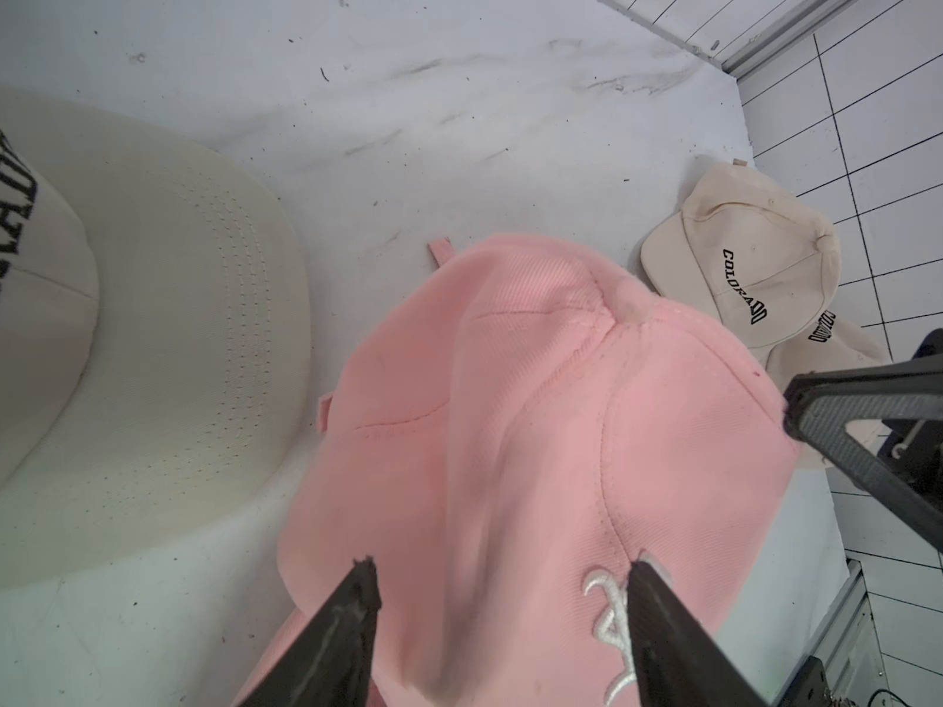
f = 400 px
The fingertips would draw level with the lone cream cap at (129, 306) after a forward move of 8cm.
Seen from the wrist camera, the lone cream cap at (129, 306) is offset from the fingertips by 14cm left.
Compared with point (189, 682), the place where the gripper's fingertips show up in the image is higher.
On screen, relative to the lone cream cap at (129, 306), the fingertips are lower.
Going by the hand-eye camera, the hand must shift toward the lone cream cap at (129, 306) up.
